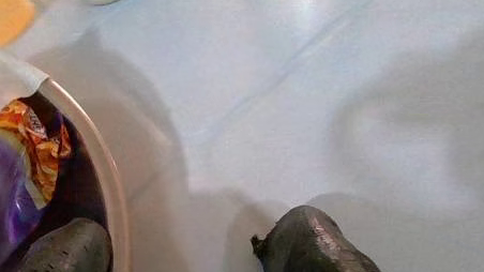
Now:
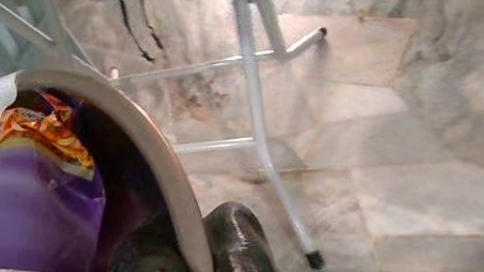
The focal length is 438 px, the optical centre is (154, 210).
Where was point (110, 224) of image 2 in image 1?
moved
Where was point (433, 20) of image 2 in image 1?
out of view
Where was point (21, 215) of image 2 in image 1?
moved
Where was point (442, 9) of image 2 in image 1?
out of view
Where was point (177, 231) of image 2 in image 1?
on the gripper
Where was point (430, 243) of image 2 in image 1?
out of view
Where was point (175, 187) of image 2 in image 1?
moved
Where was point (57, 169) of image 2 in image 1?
moved
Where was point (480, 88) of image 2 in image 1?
out of view
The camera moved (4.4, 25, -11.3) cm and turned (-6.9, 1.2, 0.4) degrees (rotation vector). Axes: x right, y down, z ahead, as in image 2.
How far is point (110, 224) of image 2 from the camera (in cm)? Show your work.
In image 1: it moved, so can't triangulate
Depth ≈ 11.6 cm
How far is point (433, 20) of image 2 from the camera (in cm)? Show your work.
In image 1: out of view, so can't triangulate
Depth ≈ 100.4 cm
